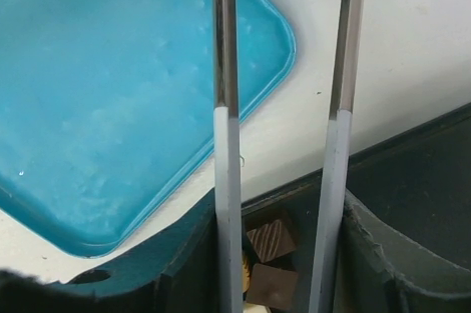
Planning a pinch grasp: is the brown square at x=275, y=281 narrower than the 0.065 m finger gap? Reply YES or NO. YES.
